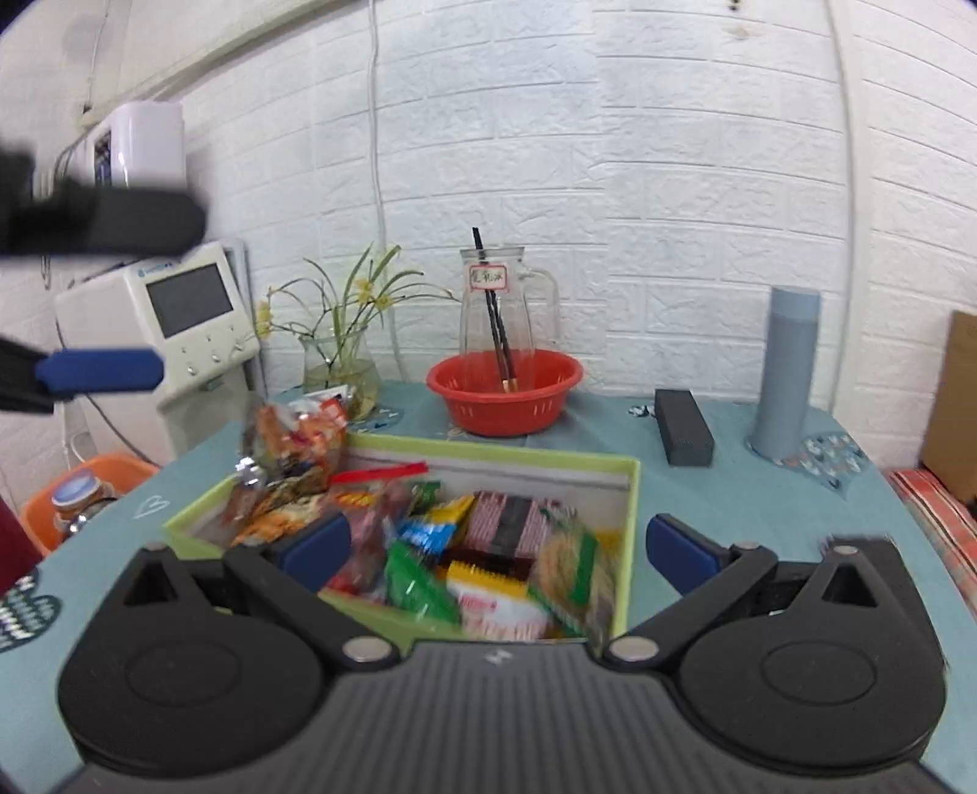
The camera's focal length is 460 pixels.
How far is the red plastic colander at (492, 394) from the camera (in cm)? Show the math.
Physical span ~ 13.8 cm
Edge pixels: (444, 398), (569, 390)
Apparent span = sqrt((569 - 444)**2 + (398 - 390)**2) = 125 px
Depth = focal length * physical span / apparent span = 460 * 13.8 / 125 = 50.8 cm
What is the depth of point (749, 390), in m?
0.578
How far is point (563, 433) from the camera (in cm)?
53.3
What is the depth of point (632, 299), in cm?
57.9
